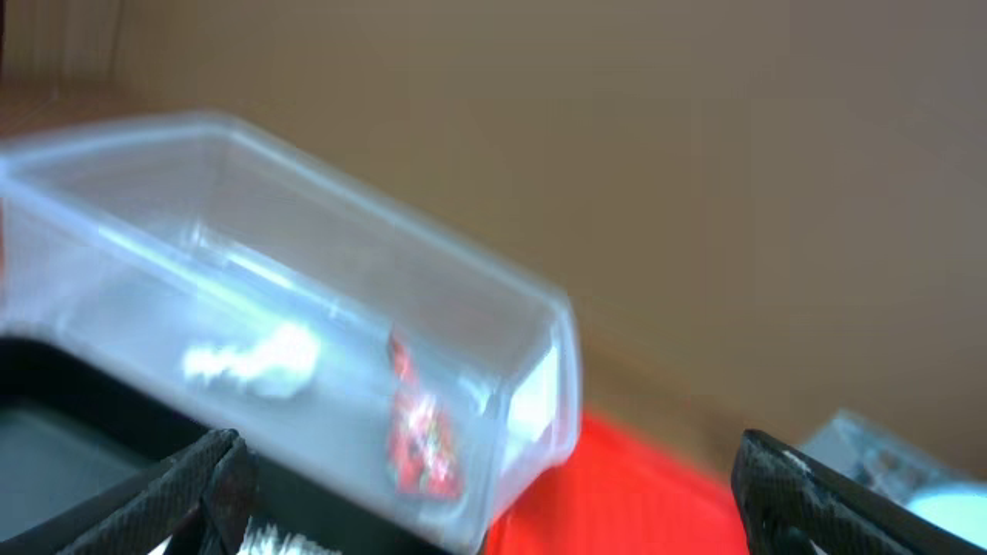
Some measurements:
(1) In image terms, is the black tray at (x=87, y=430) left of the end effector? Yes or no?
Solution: yes
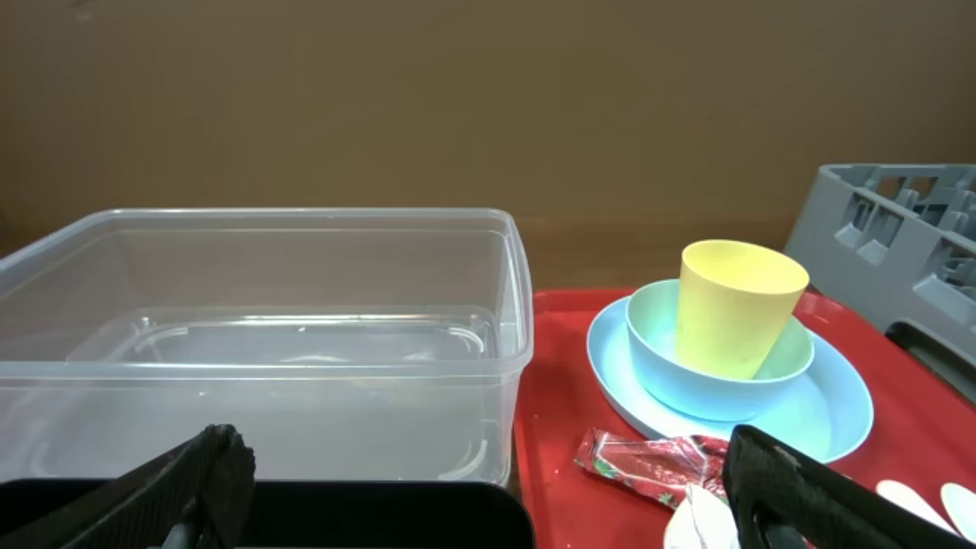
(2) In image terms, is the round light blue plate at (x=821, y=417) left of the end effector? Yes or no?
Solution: no
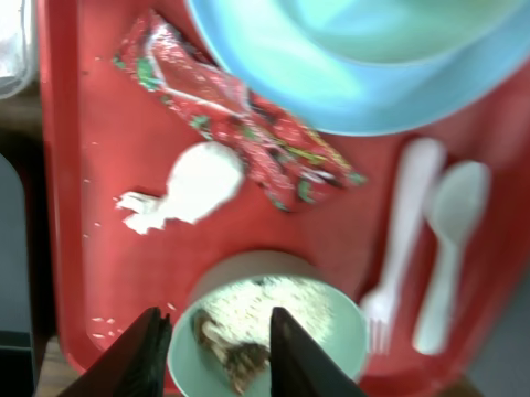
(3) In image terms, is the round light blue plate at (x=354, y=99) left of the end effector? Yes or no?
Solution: no
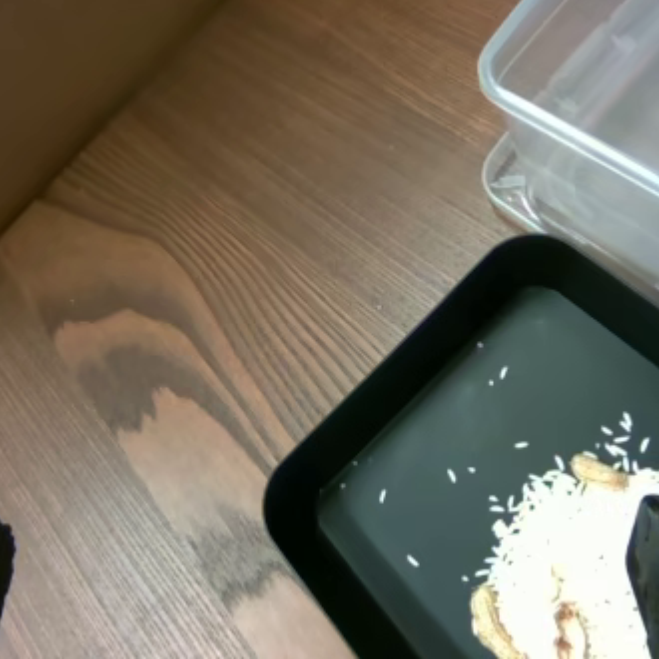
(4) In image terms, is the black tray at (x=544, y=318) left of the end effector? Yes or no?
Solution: no
